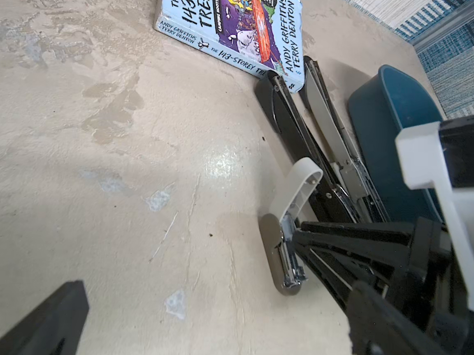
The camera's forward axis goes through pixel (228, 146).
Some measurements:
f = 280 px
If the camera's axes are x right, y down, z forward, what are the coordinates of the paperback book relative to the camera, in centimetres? (2.1, -15.1, 33.1)
